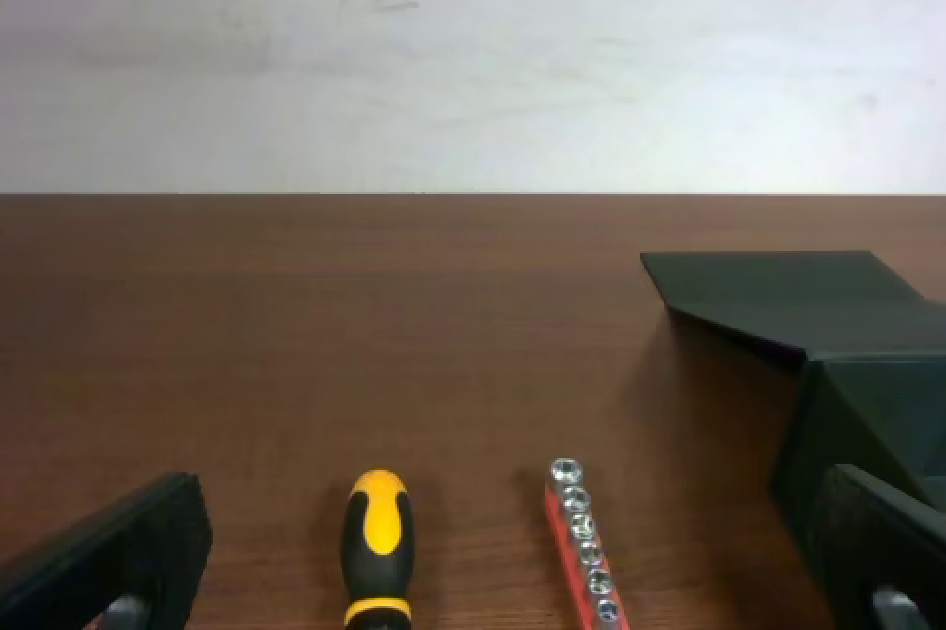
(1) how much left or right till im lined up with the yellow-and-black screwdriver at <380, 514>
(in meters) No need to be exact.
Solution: Left 0.06 meters
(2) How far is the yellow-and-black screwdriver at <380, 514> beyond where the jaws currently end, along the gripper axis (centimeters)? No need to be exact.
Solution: 12 centimeters
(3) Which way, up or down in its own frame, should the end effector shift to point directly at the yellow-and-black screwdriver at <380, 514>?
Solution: Down
